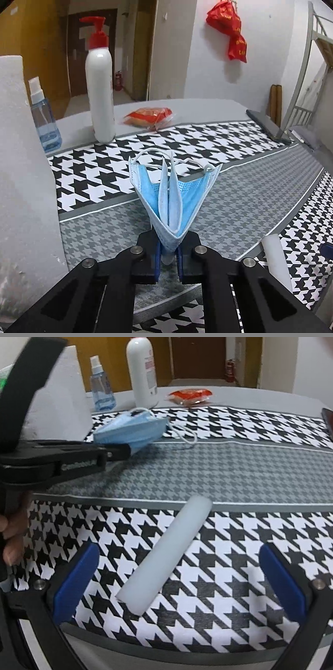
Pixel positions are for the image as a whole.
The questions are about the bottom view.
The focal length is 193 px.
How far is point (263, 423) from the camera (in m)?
0.28
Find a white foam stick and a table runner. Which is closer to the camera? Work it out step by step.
White foam stick: pixel (169, 553), depth ≈ 13.1 cm
Table runner: pixel (241, 469), depth ≈ 20.5 cm
Compare the depths: 13.1 < 20.5
Closer to the camera: white foam stick
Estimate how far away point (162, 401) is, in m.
0.38
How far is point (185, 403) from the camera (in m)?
0.34
